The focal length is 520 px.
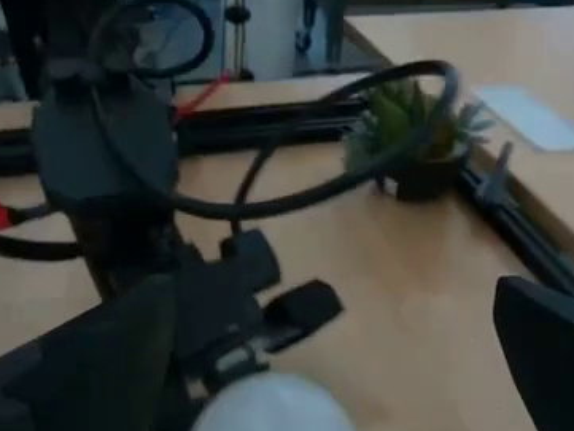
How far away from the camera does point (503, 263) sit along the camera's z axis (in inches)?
17.77

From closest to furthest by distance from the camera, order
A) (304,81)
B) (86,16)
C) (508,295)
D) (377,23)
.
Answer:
1. (508,295)
2. (86,16)
3. (304,81)
4. (377,23)

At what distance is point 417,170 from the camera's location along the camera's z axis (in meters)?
0.48

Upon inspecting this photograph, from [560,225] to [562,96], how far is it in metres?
0.32

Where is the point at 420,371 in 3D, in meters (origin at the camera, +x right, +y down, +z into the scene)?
(0.094, 0.109, 0.364)

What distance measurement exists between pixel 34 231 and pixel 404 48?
0.64 meters

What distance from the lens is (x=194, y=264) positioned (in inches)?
10.02

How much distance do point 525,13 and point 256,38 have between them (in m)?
1.27

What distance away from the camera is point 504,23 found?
3.199 ft

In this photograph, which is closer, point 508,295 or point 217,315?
point 508,295

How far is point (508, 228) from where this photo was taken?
463 millimetres

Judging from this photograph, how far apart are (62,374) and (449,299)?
389mm

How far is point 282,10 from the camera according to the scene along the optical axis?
2.08m

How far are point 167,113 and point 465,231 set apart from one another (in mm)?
339

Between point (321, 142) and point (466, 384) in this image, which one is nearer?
point (466, 384)

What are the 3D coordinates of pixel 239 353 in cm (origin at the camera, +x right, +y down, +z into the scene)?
(-2.1, 6.0, 22.7)

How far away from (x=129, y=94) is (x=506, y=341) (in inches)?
7.56

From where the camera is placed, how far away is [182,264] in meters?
0.26

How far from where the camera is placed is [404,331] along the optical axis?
390 millimetres

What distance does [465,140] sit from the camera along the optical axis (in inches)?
18.57

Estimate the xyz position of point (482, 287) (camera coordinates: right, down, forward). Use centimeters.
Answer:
(16.2, 5.9, 42.9)

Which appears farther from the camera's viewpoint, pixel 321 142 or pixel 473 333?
pixel 321 142

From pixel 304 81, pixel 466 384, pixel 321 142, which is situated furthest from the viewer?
pixel 304 81
